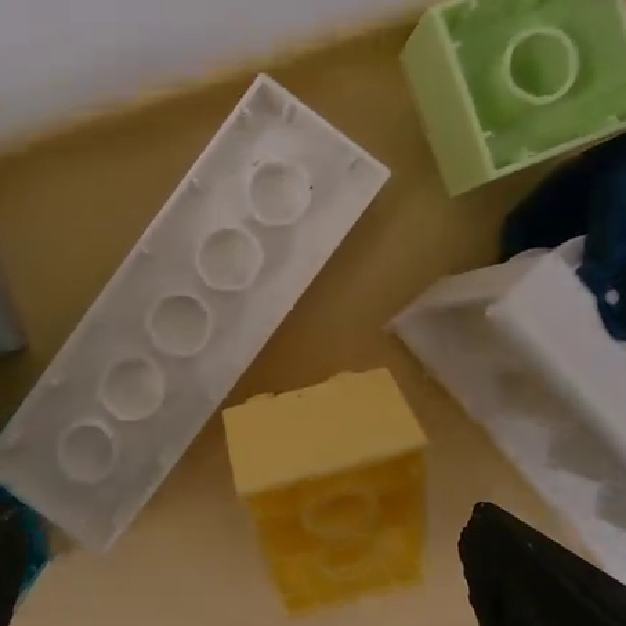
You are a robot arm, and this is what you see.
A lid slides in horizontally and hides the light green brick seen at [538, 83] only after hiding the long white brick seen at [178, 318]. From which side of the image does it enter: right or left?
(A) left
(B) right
(A)

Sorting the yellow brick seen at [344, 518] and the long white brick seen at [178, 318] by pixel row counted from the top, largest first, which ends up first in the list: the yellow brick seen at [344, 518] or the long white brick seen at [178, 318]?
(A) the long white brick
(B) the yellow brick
(B)

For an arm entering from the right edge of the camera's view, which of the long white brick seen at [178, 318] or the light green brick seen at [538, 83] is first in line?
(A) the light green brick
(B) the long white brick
(A)

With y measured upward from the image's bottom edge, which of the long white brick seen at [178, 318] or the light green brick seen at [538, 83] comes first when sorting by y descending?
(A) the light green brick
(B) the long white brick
(A)

